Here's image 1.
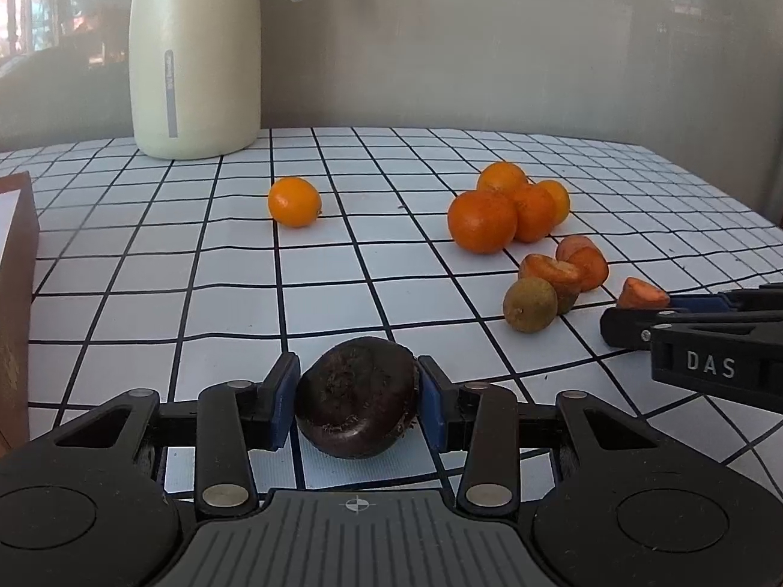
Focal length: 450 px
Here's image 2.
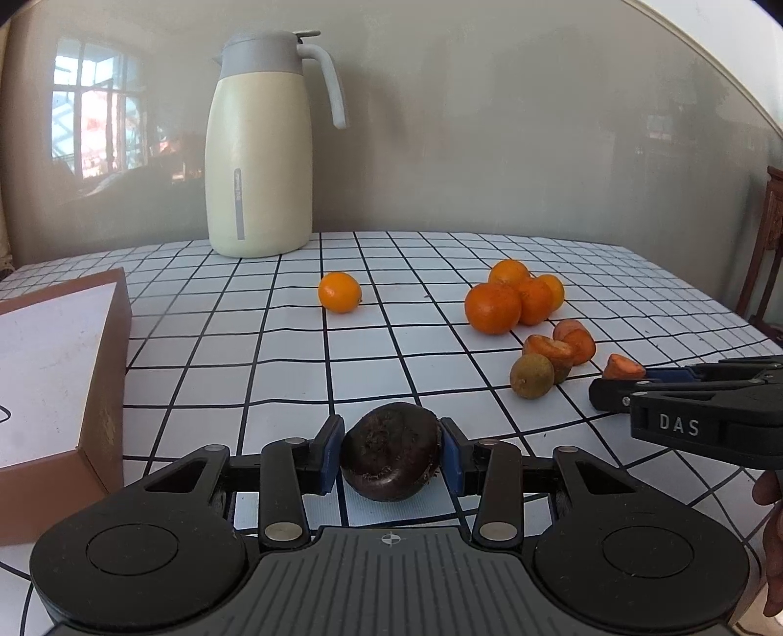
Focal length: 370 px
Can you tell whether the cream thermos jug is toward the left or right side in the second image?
Left
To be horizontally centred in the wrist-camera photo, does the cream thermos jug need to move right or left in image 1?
Right
